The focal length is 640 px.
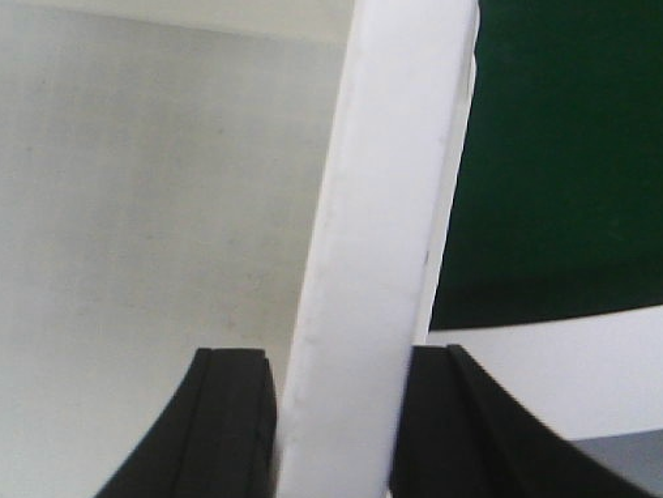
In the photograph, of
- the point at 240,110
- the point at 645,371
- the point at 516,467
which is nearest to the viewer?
the point at 516,467

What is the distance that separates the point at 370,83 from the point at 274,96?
22.9 centimetres

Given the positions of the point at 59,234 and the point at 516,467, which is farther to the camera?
the point at 59,234

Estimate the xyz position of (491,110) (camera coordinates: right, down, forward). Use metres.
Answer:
(0.097, -0.084, 0.389)

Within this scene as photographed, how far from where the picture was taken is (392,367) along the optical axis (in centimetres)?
9.5

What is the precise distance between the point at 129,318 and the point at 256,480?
0.847ft

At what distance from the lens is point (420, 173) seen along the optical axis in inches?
3.72

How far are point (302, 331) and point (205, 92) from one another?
0.817 ft

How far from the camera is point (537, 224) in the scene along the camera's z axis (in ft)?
1.260

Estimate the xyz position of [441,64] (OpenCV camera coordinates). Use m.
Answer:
(0.016, -0.027, 0.094)

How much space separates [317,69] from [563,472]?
26.2 centimetres

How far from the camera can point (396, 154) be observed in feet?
0.309

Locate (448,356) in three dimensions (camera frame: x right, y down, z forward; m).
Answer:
(0.020, 0.018, 0.112)

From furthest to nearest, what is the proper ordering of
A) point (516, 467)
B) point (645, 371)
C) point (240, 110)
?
point (645, 371), point (240, 110), point (516, 467)

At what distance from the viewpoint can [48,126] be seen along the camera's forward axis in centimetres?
33.6

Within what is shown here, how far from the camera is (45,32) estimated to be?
333mm

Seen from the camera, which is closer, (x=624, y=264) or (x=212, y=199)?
(x=212, y=199)

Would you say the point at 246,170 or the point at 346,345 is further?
the point at 246,170

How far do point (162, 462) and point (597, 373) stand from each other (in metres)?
0.331

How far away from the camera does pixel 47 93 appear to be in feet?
1.098

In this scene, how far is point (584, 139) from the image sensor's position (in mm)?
381

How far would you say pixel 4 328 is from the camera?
33.9cm

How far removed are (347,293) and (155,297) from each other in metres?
0.249
